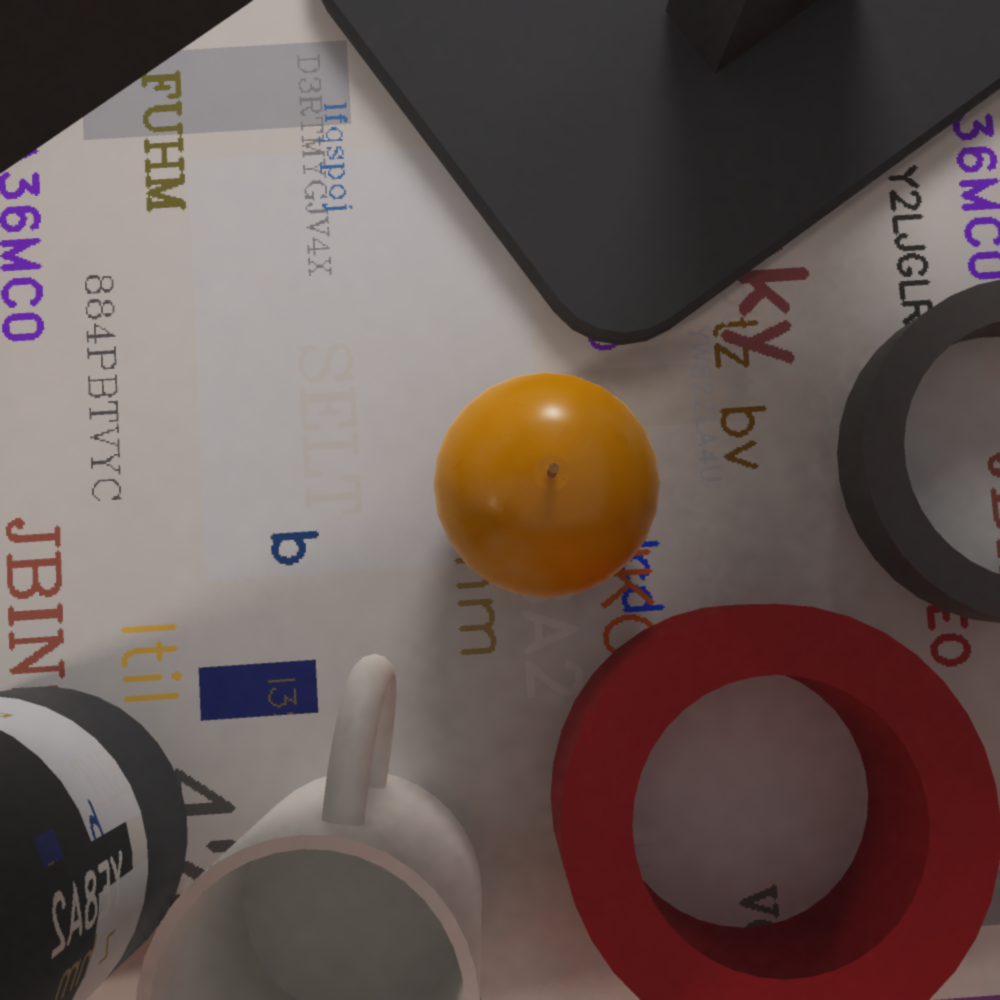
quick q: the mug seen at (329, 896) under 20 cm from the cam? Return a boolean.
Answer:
false
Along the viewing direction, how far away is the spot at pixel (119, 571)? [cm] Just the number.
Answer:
34.6
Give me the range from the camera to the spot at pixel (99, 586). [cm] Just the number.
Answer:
34.6
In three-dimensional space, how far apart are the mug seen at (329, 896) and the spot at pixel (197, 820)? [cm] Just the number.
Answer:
4.5
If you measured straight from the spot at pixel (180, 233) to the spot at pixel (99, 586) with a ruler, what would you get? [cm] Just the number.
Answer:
11.1
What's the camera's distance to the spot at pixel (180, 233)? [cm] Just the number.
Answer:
35.6
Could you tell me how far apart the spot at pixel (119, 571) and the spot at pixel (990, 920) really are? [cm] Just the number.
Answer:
27.8
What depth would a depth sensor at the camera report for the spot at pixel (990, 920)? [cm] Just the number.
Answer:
33.9
